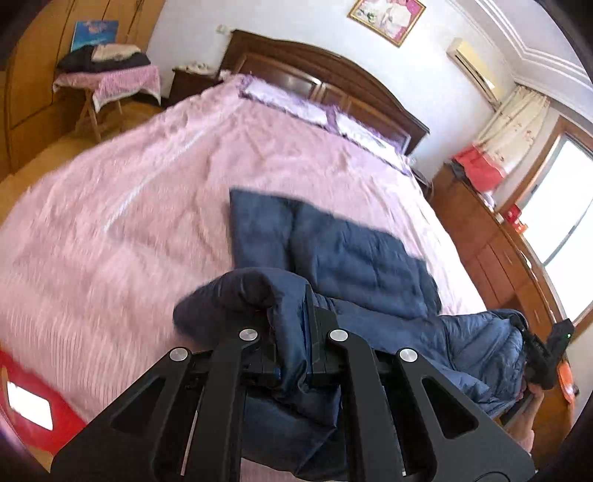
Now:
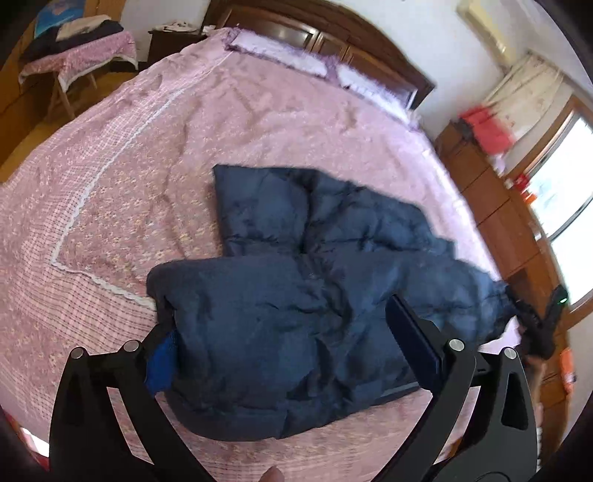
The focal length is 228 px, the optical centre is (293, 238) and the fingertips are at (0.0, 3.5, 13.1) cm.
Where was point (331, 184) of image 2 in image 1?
[312, 211]
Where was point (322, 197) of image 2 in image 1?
[304, 219]
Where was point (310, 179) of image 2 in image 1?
[296, 206]
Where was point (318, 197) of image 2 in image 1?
[301, 219]
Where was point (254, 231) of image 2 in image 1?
[255, 234]
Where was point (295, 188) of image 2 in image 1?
[285, 210]
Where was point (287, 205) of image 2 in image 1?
[279, 219]
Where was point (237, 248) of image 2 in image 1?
[242, 244]
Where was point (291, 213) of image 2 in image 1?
[281, 225]
